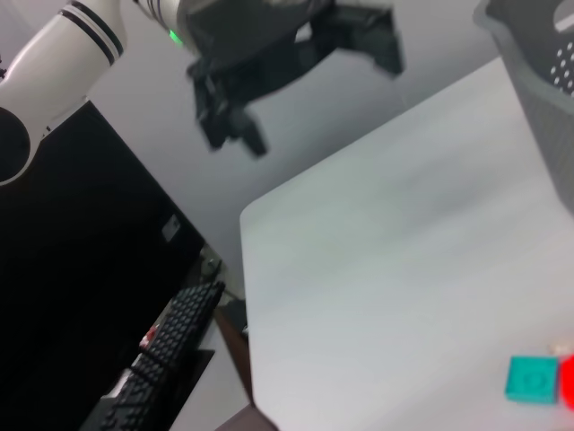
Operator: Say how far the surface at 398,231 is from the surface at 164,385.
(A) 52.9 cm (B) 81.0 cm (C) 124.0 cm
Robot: (A) 52.9 cm
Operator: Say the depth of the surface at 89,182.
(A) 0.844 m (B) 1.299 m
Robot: (A) 0.844 m
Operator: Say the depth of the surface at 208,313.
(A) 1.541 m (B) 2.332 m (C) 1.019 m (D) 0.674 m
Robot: (C) 1.019 m
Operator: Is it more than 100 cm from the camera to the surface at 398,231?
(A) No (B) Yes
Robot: (A) No
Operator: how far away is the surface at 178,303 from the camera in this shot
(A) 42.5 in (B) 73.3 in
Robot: (A) 42.5 in
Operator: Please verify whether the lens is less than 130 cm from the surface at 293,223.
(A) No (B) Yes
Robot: (B) Yes
